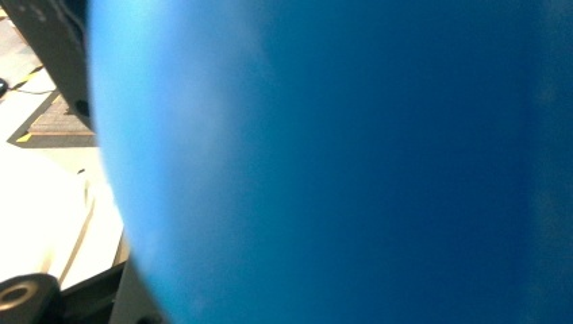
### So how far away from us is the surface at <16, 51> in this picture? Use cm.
176.8 cm

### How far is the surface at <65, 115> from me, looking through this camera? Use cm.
135.5 cm

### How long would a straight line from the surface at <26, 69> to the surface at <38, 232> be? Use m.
1.909 m

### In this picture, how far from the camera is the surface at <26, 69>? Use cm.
162.7 cm

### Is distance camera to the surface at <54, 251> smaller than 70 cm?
yep

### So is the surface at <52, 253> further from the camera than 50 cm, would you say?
nope

